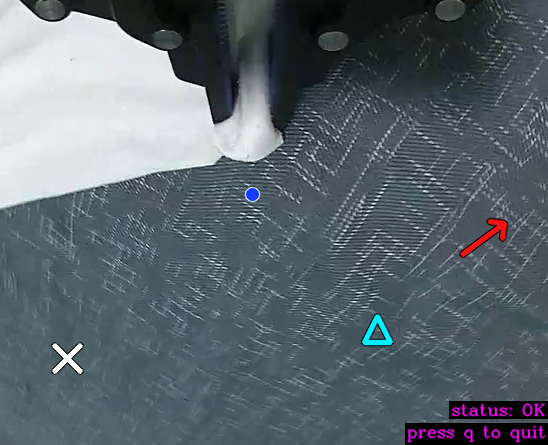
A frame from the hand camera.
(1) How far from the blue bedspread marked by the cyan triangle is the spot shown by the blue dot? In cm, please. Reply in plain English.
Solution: It comes to 7.8 centimeters.
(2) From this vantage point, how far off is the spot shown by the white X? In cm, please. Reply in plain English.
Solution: The spot shown by the white X sits about 22.4 centimeters away.
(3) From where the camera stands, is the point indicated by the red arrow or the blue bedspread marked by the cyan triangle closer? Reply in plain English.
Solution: The point indicated by the red arrow is the nearer one.
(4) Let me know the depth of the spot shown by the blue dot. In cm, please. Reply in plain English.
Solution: The camera is 13.6 centimeters from the spot shown by the blue dot.
